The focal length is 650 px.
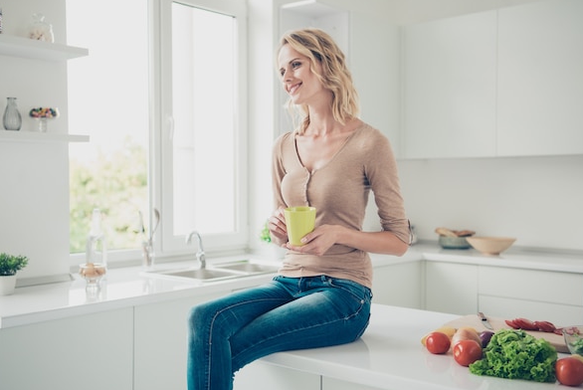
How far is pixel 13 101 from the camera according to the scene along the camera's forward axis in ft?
8.35

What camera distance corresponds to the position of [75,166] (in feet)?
34.8

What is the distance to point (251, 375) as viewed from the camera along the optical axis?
1849 mm

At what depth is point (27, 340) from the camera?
210 centimetres

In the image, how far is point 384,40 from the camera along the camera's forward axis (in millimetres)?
4051

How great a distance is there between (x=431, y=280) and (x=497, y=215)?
2.24ft

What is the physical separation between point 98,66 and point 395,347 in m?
2.21

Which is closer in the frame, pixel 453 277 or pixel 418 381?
pixel 418 381

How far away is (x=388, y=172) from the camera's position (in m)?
1.84

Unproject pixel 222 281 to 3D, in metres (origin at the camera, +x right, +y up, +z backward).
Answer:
(-0.30, -0.38, -2.84)

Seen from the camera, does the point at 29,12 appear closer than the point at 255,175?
Yes

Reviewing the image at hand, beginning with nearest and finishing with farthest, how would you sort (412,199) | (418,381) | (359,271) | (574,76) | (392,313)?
(418,381), (359,271), (392,313), (574,76), (412,199)

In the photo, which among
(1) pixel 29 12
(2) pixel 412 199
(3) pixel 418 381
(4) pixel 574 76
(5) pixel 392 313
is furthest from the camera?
(2) pixel 412 199

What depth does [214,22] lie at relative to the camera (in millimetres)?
3697

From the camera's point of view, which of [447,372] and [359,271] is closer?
[447,372]

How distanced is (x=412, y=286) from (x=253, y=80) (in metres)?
1.53

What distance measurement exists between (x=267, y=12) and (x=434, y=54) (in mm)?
1080

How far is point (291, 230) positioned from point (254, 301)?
24 centimetres

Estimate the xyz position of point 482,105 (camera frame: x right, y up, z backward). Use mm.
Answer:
(1122, 524, -3810)

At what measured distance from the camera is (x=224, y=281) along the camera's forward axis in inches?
112

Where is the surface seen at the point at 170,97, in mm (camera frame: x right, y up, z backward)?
(-639, 518, -3425)

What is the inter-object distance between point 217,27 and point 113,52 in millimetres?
682

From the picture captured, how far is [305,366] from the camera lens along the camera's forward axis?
1.66 m
